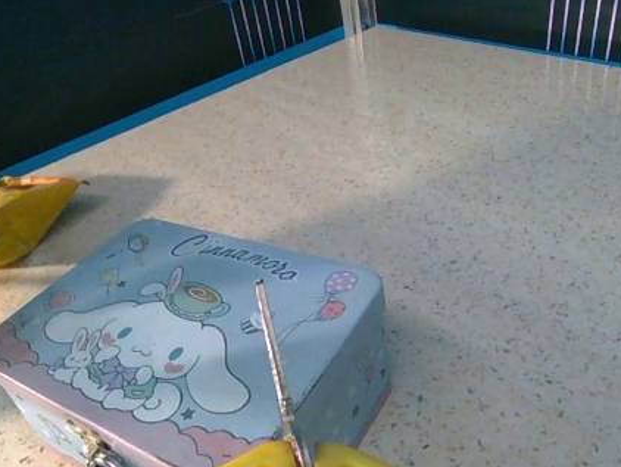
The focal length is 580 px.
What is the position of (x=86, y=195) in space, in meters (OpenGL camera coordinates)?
(-0.224, 0.038, -0.573)

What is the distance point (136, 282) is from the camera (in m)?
0.30

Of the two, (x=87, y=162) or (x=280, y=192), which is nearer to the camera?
(x=280, y=192)

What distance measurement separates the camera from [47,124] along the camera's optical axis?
2.324ft

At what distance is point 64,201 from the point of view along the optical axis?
0.52m

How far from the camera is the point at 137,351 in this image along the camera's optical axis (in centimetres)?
25.9

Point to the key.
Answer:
(277,373)

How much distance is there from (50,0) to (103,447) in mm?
593

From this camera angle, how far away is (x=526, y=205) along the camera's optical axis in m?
0.43

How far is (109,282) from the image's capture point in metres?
0.31

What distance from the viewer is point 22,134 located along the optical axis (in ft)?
2.28

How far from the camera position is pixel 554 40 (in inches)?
27.31

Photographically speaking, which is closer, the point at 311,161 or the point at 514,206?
the point at 514,206

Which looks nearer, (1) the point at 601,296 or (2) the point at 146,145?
(1) the point at 601,296

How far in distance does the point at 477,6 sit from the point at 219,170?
1.401 ft

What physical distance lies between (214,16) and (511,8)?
38.3cm

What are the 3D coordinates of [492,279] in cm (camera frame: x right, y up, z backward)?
(11.7, -3.0, -37.1)

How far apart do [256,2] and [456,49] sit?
0.29 metres
